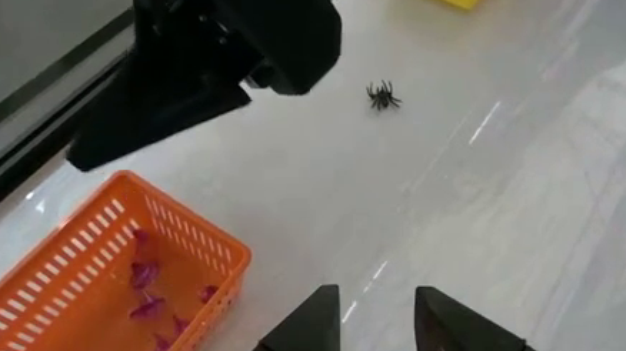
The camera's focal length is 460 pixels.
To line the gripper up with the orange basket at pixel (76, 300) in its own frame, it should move 18.8 cm left and 9.9 cm down.
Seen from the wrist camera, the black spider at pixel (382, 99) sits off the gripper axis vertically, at 2.2 cm up.
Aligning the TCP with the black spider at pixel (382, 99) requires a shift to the right.
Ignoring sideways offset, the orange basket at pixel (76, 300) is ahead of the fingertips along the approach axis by 18.0 cm.
